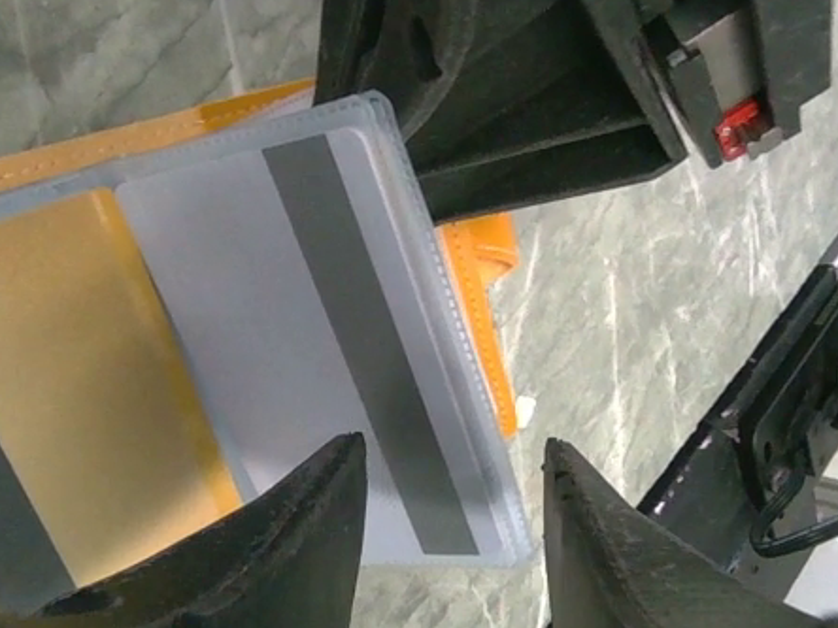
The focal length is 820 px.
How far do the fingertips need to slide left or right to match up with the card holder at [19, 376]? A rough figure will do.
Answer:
left: 7 cm
